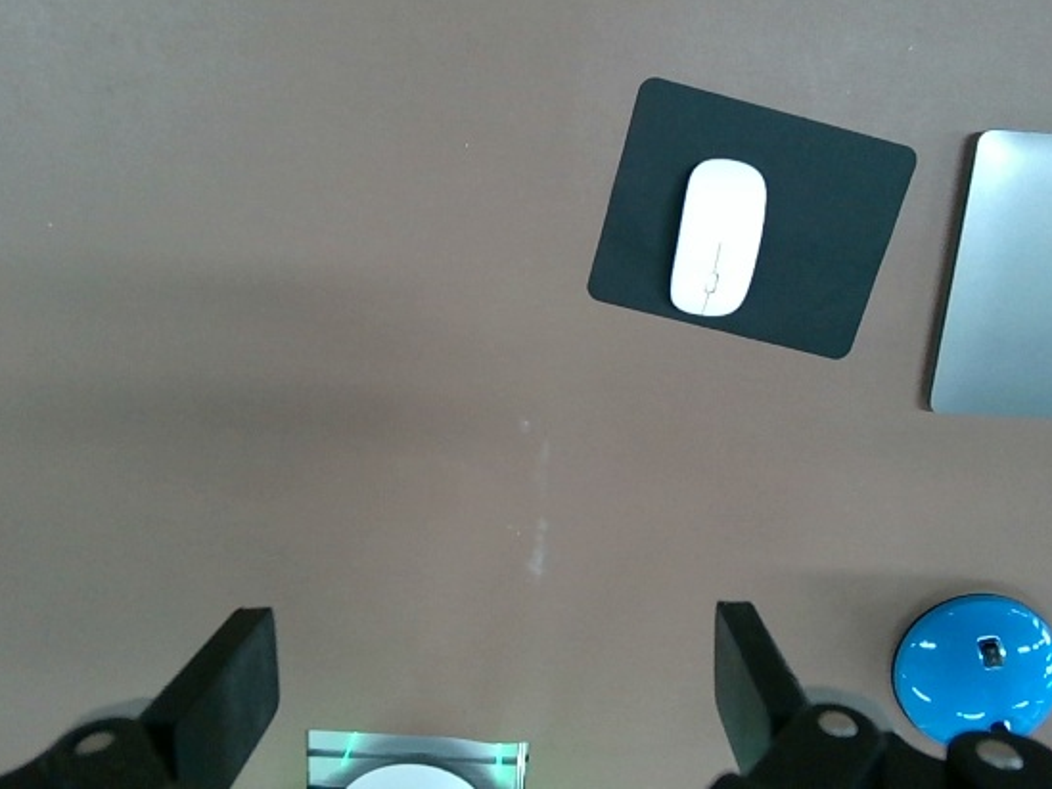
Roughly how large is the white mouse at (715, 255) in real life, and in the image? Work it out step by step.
Physical size ≈ 10.9 cm
Edge pixels: (706, 314), (732, 161)
Size in pixels = sqrt((732 - 706)^2 + (314 - 161)^2) = 155 px
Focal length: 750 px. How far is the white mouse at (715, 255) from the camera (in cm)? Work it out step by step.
Depth = focal length * physical size / size in pixels = 750 * 10.9 / 155 = 52.7 cm
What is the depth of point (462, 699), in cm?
63.9
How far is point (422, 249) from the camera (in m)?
0.54
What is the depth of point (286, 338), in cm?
55.9
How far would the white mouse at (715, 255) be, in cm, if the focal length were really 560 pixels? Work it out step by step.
Depth = focal length * physical size / size in pixels = 560 * 10.9 / 155 = 39.4 cm
